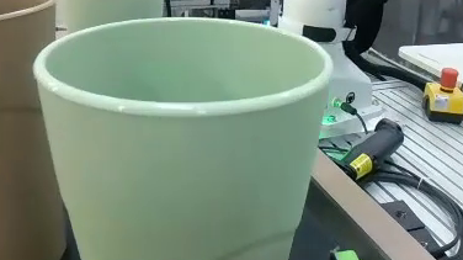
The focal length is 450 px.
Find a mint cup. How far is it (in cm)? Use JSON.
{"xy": [184, 122], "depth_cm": 9.3}
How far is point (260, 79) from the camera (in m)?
0.164
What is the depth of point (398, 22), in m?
3.287
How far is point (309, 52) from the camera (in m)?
0.140
